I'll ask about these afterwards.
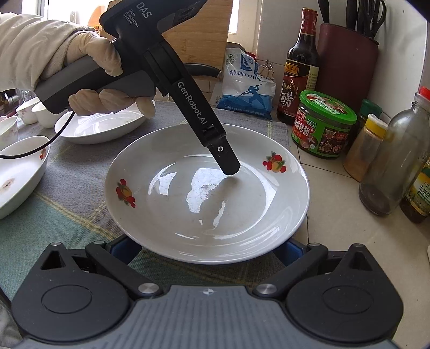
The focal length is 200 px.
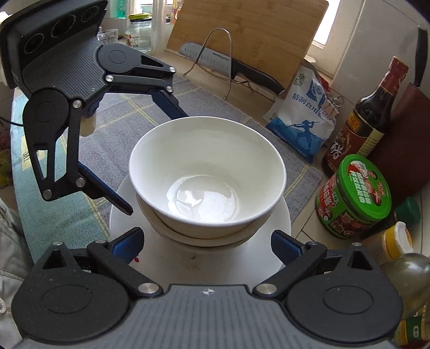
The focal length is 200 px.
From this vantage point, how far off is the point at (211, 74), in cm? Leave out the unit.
48.0

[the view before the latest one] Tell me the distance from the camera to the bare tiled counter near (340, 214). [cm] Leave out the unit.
19.2

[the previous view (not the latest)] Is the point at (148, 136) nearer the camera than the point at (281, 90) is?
Yep.

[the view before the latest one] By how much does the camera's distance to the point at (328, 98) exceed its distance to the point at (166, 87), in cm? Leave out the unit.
15.9

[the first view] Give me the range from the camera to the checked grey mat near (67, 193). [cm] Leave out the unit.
19.0

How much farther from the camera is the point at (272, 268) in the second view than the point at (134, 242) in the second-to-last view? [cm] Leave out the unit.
5.8

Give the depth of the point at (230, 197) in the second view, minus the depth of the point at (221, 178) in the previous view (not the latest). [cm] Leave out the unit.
-3.9

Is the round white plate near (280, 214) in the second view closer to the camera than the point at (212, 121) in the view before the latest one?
Nope.

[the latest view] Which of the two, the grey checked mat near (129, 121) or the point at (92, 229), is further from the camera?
grey checked mat near (129, 121)

